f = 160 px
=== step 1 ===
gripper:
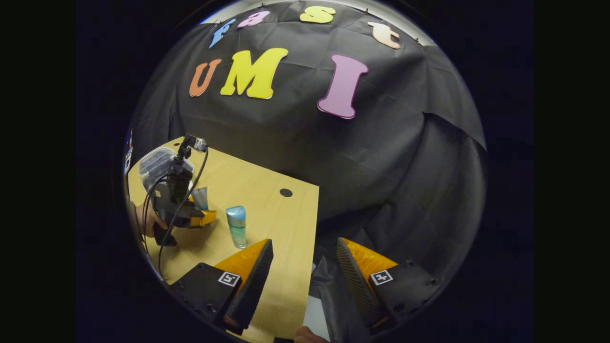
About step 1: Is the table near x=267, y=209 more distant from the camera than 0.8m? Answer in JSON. {"result": false}
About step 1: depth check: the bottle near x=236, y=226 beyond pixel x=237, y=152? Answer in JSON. {"result": false}
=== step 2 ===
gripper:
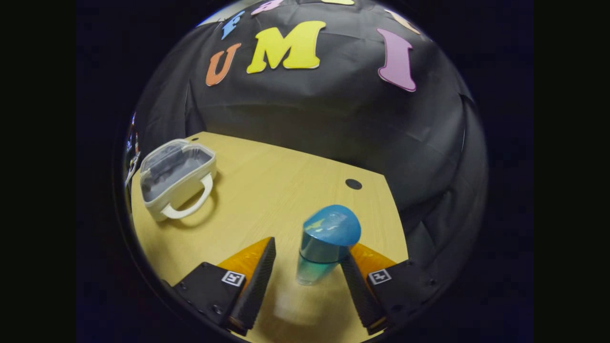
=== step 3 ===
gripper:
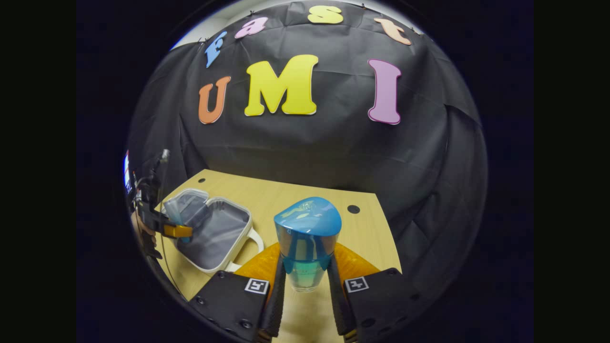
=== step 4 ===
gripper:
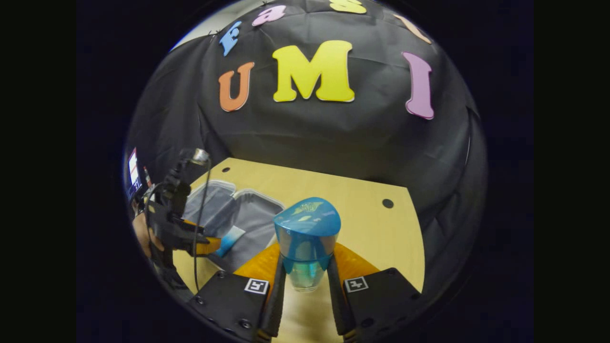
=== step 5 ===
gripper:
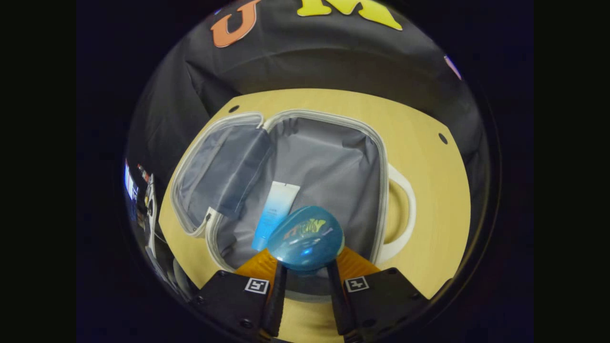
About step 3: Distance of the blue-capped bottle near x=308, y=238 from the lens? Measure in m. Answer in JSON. {"result_m": 0.086}
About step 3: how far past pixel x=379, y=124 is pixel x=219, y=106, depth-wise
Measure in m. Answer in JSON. {"result_m": 0.085}
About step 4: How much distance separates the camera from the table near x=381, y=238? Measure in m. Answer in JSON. {"result_m": 0.420}
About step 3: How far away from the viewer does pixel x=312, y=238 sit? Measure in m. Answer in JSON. {"result_m": 0.086}
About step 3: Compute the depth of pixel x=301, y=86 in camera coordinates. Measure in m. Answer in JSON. {"result_m": 0.530}
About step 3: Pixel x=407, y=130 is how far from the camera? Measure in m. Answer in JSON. {"result_m": 0.559}
